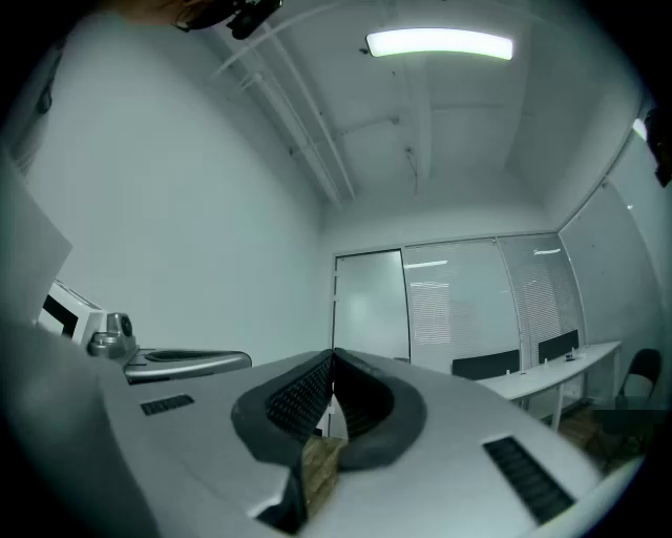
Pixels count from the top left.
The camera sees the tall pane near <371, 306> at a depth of 1.87 m.
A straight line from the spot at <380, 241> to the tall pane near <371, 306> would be 0.89 m long.
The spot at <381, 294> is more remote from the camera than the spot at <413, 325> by 0.28 m.
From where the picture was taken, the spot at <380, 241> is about 2.12 m away.
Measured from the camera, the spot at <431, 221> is 1.94 m away.
